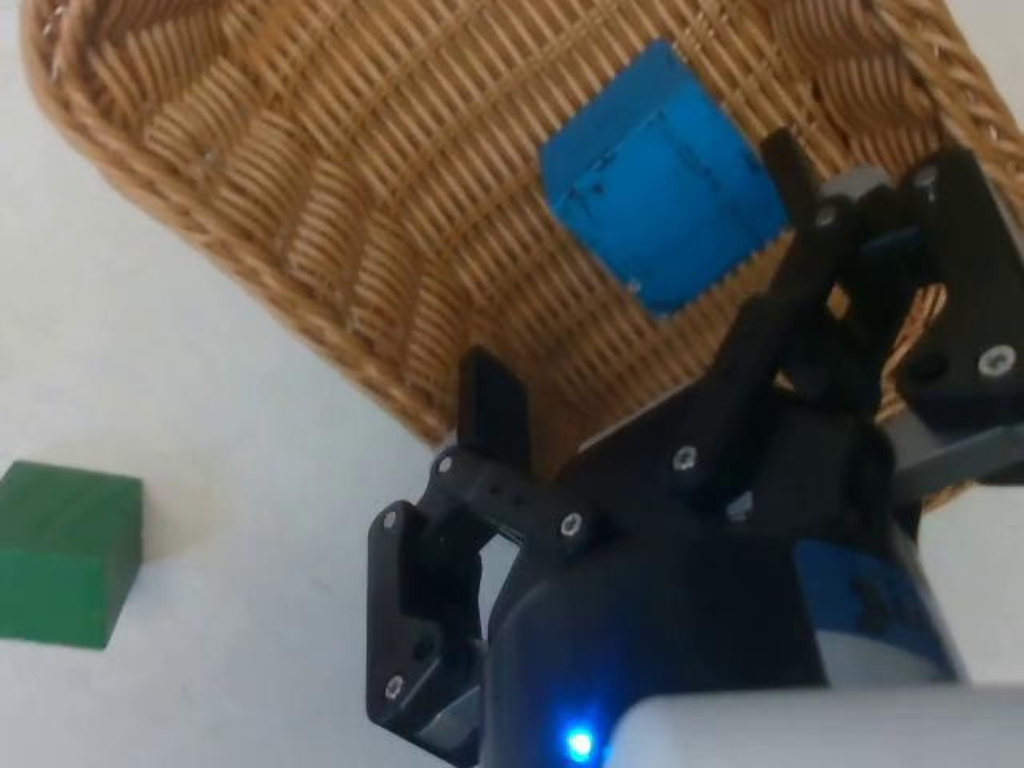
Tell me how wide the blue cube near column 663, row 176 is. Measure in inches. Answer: 2 inches
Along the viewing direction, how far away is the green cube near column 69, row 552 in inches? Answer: 14 inches
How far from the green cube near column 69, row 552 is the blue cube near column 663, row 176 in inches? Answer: 10 inches
